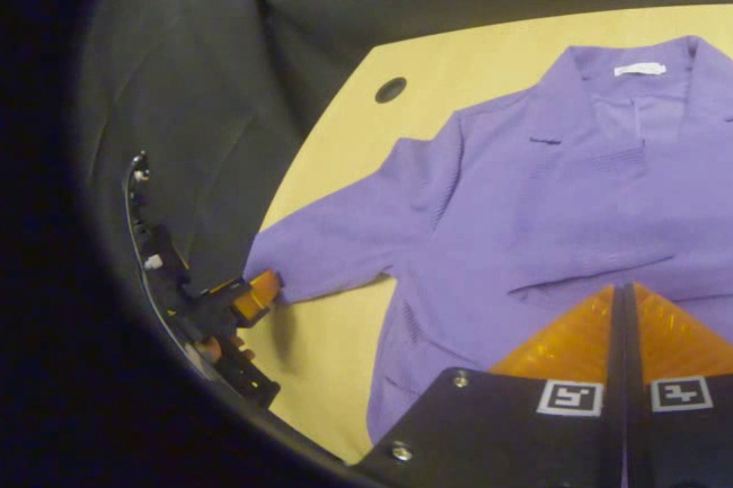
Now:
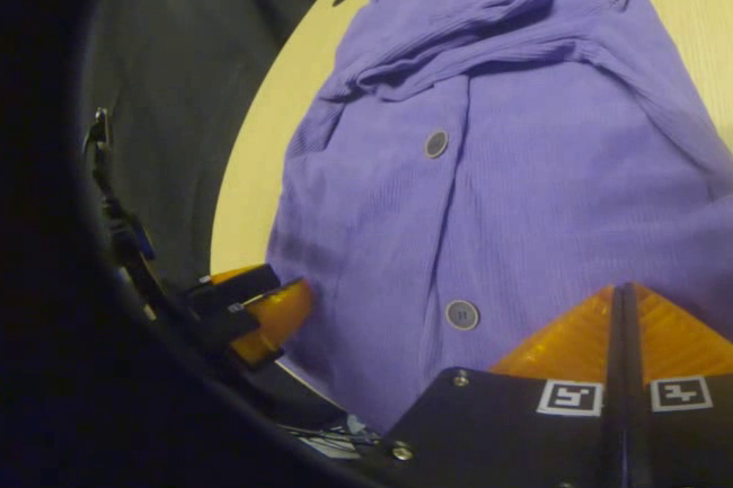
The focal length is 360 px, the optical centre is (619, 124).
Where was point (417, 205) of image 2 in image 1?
hidden
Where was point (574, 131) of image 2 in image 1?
hidden
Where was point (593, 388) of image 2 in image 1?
on the gripper
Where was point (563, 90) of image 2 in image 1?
hidden
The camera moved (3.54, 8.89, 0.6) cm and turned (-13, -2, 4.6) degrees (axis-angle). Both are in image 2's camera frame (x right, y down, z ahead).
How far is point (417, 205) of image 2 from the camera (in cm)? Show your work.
Match in image 1: hidden, so can't triangulate
Estimated depth: about 19.0 cm
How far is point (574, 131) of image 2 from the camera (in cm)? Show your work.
Match in image 1: hidden, so can't triangulate
Estimated depth: about 20.6 cm
